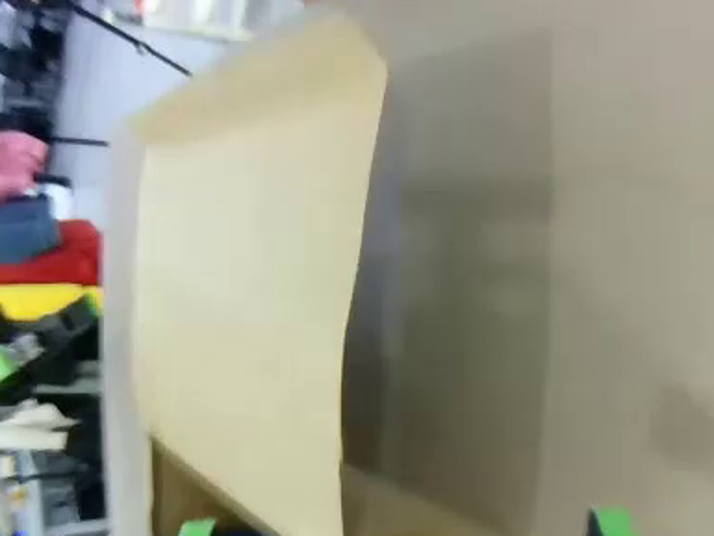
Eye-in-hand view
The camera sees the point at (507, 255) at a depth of 27.6 centimetres.
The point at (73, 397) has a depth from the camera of 175.9 centimetres.
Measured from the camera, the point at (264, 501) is 27.0 centimetres away.
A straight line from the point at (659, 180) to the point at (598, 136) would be 3.3 centimetres long.
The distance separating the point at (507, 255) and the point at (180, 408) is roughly 19.5 centimetres.
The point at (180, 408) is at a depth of 35.3 centimetres.
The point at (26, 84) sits 608.1 centimetres from the camera.
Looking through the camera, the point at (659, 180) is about 21.7 centimetres away.
